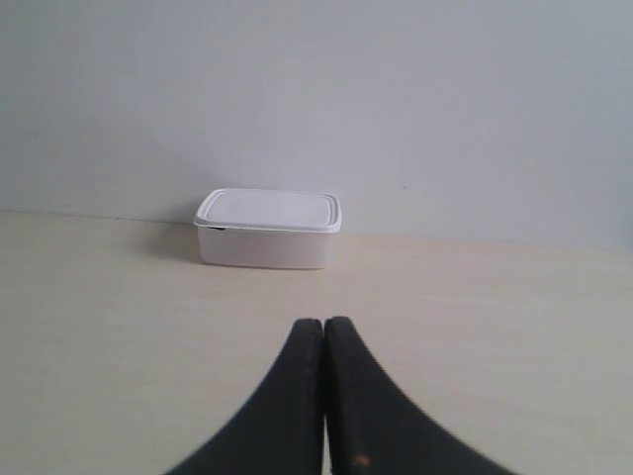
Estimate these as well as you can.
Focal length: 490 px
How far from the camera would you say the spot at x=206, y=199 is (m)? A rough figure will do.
About 0.67 m
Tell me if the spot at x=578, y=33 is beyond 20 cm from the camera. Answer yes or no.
Yes
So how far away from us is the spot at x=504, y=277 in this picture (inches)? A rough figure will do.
About 25 in
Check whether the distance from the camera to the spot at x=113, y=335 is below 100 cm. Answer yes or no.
Yes
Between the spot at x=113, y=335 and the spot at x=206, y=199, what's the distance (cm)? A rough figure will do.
About 23 cm
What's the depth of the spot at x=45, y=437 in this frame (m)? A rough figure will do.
About 0.37 m
